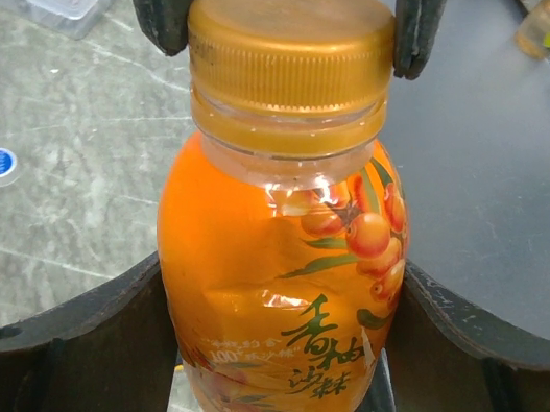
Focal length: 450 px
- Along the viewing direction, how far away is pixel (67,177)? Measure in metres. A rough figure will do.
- approximately 0.41 m
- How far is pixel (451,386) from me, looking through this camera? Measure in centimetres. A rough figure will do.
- approximately 7 cm
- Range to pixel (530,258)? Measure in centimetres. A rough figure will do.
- approximately 51 cm
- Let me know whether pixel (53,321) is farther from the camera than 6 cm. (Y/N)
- Y
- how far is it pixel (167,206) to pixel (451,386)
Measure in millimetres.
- approximately 68 mm
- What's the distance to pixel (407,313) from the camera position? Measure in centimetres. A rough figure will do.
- approximately 10 cm
